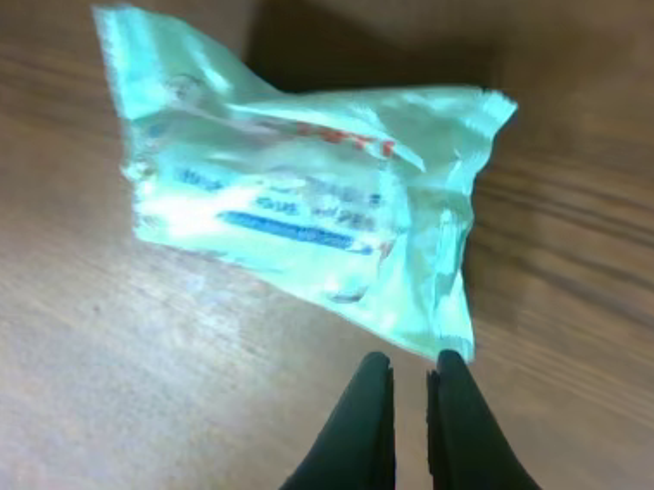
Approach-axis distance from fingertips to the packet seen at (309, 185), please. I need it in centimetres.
Around 5 centimetres forward.
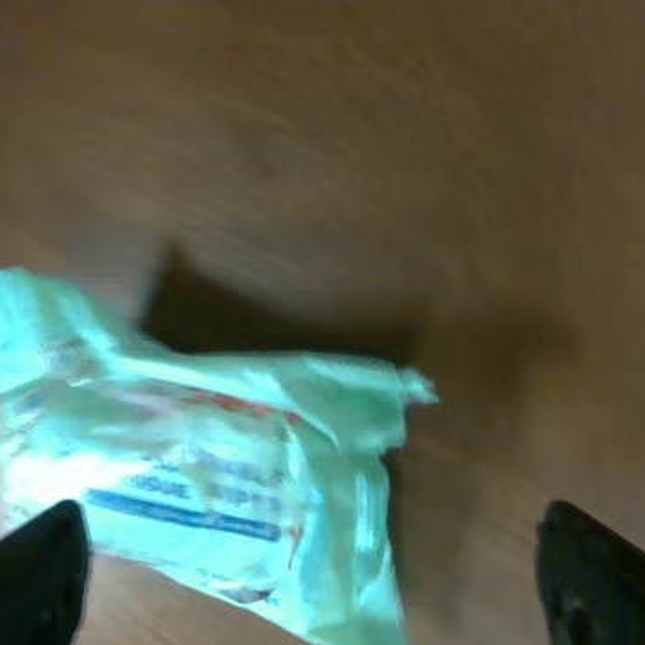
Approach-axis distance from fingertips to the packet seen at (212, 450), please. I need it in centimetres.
Around 3 centimetres forward.
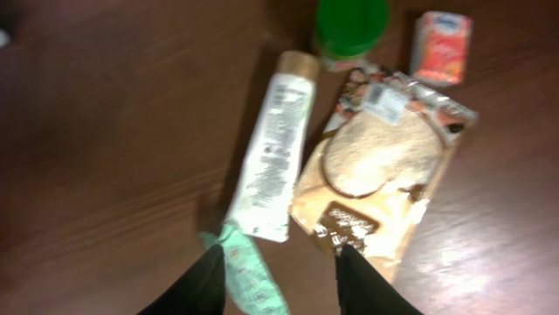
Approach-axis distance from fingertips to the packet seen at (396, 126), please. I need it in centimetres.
Around 24 centimetres forward.
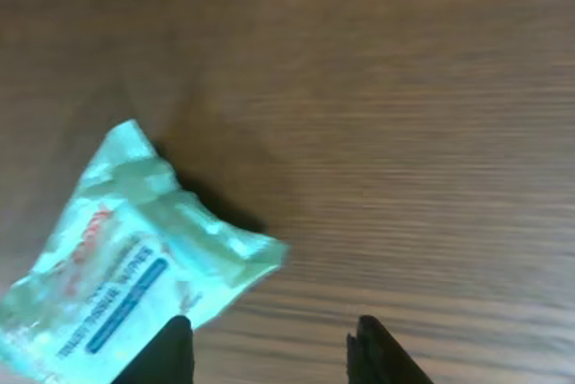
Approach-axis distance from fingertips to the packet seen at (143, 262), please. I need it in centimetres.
Around 7 centimetres forward.
